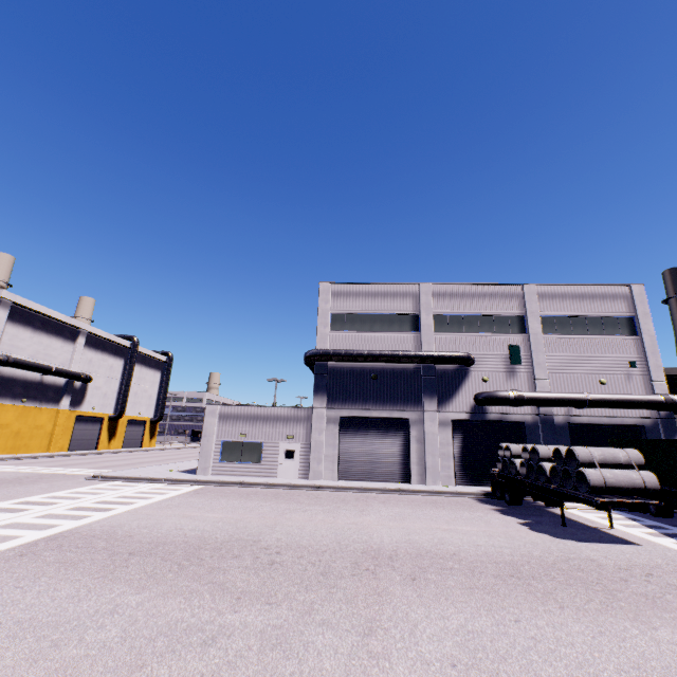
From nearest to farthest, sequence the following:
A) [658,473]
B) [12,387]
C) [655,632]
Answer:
[655,632], [658,473], [12,387]

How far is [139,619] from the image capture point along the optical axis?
600 centimetres

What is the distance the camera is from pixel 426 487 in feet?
72.2

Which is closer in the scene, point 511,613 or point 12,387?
point 511,613

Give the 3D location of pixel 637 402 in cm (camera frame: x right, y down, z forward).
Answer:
(1974, 423, 2236)

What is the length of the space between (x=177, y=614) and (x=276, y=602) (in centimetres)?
183

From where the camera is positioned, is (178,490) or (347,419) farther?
(347,419)

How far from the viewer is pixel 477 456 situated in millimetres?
23672

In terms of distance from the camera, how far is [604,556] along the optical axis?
33.7 ft

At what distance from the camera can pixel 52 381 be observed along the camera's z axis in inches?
1561

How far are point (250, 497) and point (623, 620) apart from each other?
1534cm

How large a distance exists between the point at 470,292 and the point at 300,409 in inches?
631

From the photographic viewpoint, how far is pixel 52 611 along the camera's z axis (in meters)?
6.14

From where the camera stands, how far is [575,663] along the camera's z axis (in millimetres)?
5207

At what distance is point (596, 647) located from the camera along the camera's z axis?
18.5ft

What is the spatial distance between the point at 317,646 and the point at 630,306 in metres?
31.3

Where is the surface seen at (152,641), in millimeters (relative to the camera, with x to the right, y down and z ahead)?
(-2954, 4823, 5387)

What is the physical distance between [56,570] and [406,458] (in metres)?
19.9

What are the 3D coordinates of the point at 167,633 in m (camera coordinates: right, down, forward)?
(-2.84, 4.90, 5.62)

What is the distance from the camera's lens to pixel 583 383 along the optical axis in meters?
24.4

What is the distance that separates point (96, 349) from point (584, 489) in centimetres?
5416

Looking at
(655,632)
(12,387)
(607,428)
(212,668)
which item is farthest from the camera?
(12,387)

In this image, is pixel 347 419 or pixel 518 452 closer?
pixel 518 452
